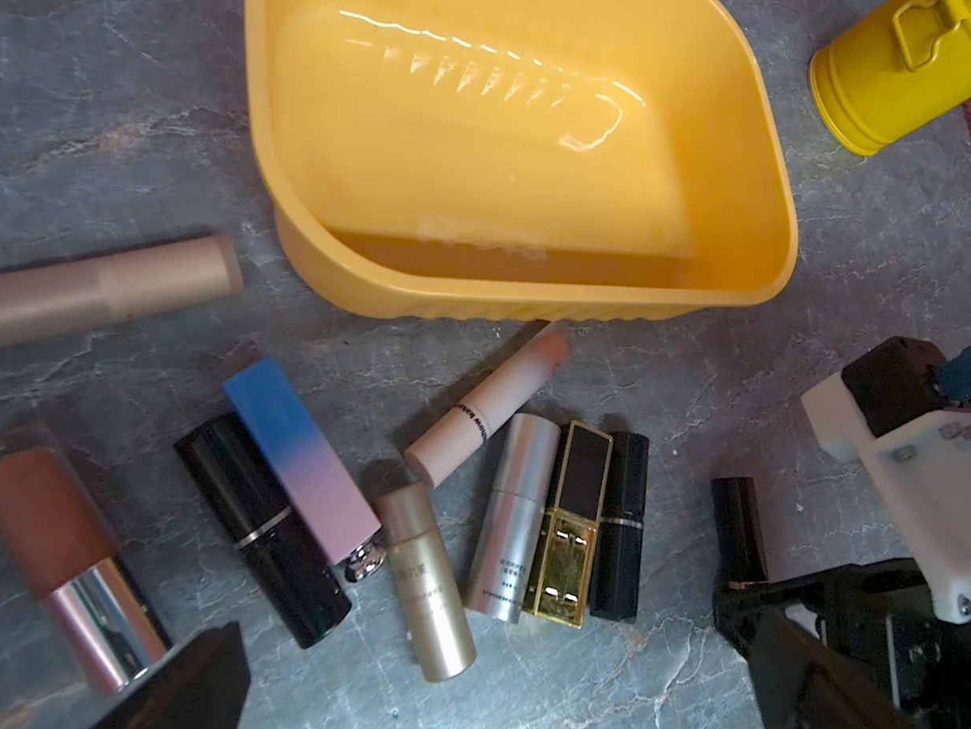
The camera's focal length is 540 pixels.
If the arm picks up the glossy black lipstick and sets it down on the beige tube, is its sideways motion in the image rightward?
no
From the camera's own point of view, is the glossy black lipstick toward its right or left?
right
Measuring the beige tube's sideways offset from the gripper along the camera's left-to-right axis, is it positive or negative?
negative
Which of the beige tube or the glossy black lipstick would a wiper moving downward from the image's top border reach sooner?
the beige tube
